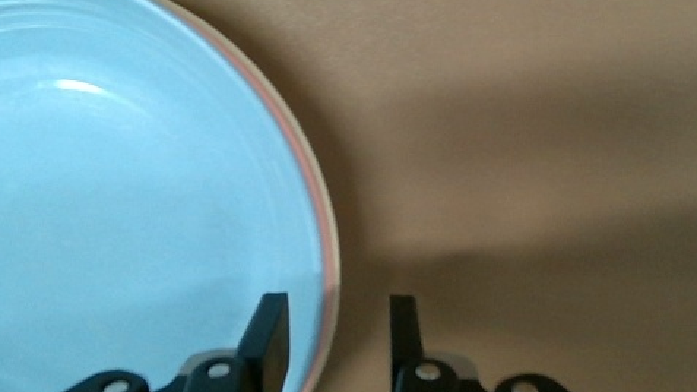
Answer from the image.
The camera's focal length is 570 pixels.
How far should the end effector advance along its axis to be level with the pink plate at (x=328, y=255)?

24 millimeters

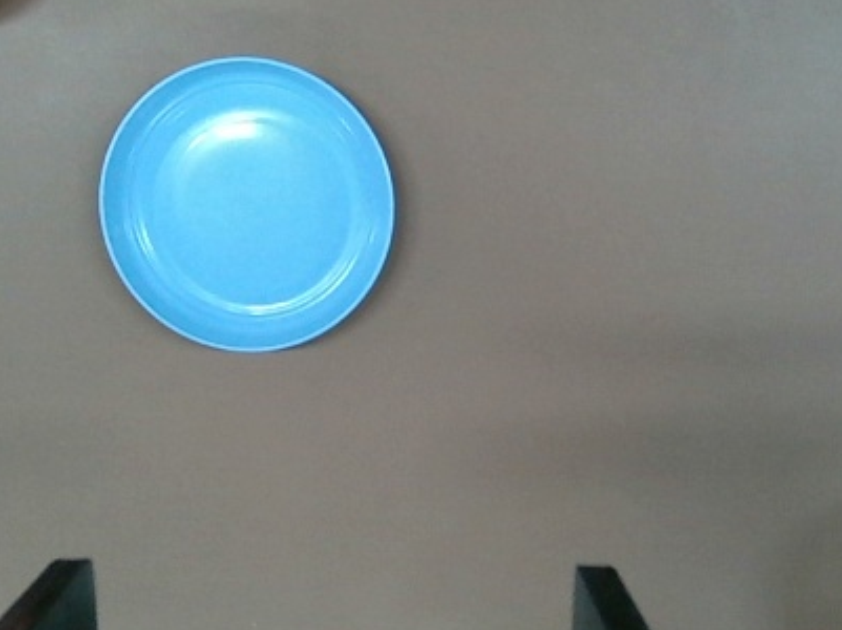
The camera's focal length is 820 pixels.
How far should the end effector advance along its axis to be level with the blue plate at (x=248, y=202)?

413 millimeters

